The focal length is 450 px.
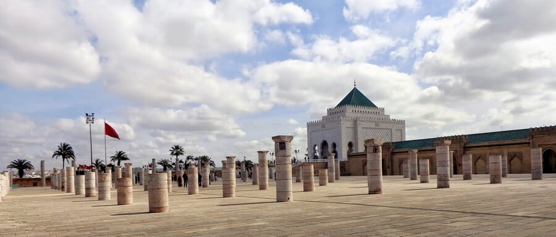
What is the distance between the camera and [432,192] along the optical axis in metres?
14.9

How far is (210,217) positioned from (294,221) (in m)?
2.01

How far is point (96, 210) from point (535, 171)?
20.2 meters

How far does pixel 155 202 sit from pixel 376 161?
26.9 feet

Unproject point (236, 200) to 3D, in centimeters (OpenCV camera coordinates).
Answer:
(-132, 264, 1454)

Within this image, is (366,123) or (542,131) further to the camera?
(366,123)

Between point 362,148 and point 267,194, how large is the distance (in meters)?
43.3

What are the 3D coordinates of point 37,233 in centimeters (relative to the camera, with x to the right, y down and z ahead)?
(-408, 196, 770)

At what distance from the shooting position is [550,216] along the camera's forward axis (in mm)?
7637

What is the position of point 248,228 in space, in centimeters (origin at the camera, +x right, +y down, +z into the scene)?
(-49, 180, 744)

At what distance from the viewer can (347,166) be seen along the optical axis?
169 feet

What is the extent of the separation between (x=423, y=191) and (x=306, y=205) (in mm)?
6451

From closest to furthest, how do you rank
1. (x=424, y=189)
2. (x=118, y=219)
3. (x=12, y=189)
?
(x=118, y=219) < (x=424, y=189) < (x=12, y=189)

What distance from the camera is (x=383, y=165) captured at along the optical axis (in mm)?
47719

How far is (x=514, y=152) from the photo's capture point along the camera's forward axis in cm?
3488

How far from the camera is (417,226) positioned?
701 centimetres

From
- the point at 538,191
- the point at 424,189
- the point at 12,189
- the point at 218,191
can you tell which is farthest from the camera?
the point at 12,189

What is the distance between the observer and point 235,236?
663 cm

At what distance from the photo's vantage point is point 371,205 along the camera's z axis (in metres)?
10.8

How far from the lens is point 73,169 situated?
26.9 metres

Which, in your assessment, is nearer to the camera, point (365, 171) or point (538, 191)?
point (538, 191)

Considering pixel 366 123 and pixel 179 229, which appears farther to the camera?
pixel 366 123

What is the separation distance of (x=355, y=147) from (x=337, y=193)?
44131mm
